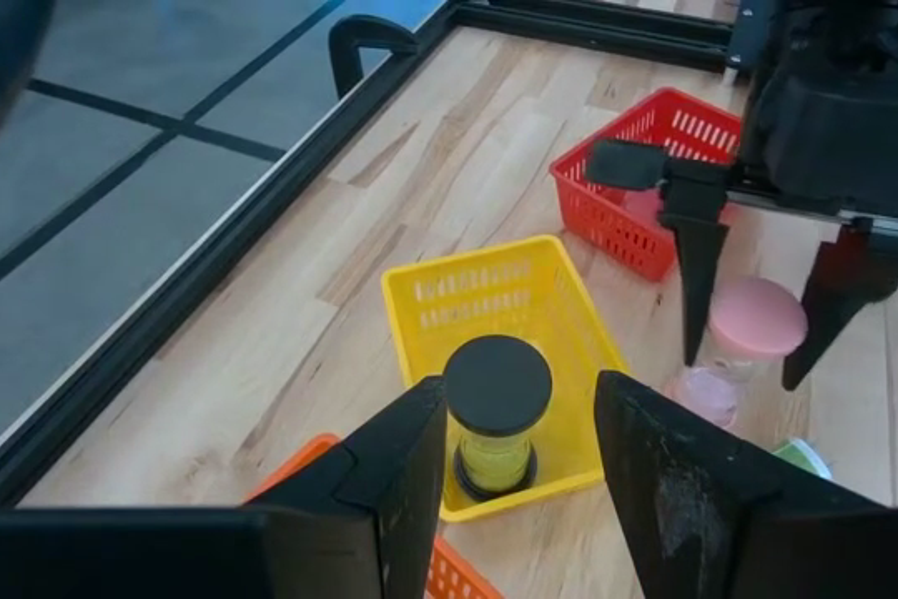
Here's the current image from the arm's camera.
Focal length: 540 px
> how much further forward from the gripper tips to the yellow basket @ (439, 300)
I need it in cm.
22.8 cm
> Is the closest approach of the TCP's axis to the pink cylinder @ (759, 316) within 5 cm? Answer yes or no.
no
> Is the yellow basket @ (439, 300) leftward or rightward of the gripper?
left
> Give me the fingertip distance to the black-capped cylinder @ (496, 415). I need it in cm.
11.1 cm
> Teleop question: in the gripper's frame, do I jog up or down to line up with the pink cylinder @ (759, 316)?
down
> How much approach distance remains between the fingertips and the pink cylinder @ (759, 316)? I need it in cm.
13.5 cm
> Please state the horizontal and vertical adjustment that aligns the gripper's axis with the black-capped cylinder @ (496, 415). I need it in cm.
left: 0.3 cm; down: 6.0 cm
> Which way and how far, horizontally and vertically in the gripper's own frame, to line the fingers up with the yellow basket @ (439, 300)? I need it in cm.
left: 3.5 cm; down: 5.9 cm
